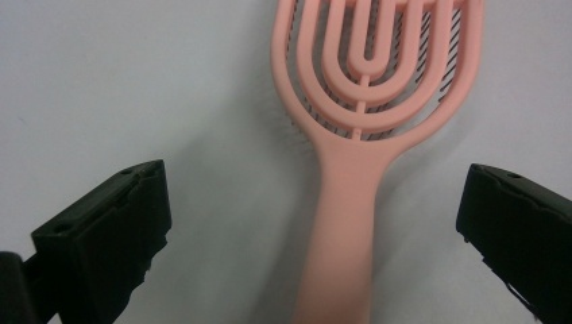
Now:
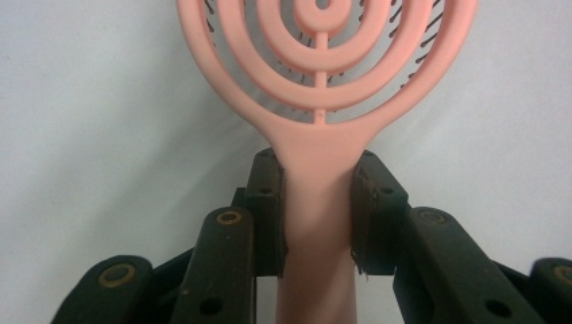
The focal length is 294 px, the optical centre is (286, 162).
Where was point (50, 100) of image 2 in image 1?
[109, 89]
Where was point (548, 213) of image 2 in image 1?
out of view
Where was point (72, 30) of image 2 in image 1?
[139, 32]
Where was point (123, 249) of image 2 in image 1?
hidden
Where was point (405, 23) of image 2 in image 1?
moved
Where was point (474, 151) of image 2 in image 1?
[520, 153]
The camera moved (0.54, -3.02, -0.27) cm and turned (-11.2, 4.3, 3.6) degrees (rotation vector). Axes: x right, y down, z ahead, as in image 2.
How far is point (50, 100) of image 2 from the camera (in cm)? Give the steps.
In image 1: (109, 89)
Lens distortion: small
Corrected for the turn = (109, 89) rotated by (11.2, -4.3, -3.6) degrees = (57, 32)
Parallax in y = 32 - 100 = -68 px
Pixels from centre = 32 - 162 = -130 px
Depth = (focal length * move down - pixels from centre * move ahead) / parallax = (294 * (-3.02) - (-130) * (-0.27)) / (-68) = (-887.88 - 35.1) / (-68) = -922.98 / (-68) = 13.6 cm
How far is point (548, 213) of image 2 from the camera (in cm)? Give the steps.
In image 1: out of view, so can't triangulate
Depth ~ 13.1 cm
